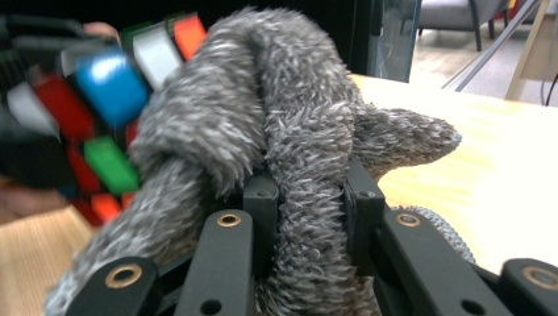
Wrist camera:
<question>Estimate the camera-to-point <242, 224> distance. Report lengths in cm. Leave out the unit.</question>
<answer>6.8</answer>
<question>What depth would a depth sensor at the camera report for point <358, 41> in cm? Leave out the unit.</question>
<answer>141.0</answer>
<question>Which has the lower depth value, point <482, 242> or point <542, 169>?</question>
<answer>point <482, 242></answer>
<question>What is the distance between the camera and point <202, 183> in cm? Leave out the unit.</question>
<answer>9.6</answer>
